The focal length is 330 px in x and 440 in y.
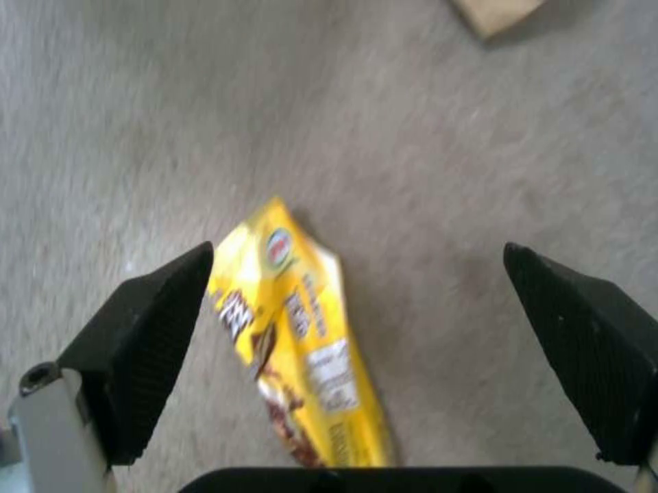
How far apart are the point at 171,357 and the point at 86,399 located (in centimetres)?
2.5

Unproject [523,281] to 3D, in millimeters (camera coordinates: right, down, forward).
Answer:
(65, 9, 111)

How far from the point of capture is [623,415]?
73mm

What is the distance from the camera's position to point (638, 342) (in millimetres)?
72

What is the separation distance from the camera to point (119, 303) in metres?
0.086

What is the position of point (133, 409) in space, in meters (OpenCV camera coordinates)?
(-0.046, 0.029, 0.077)

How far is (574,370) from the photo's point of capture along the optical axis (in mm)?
88

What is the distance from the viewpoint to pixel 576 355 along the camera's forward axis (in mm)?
87

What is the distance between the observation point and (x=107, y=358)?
7.1 cm

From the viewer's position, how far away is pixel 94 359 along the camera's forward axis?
0.231ft

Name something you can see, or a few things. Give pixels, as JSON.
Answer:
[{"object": "yellow wrapper", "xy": [301, 335]}]

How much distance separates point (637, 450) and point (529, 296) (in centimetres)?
4.2

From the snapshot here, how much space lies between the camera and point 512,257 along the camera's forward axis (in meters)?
0.118
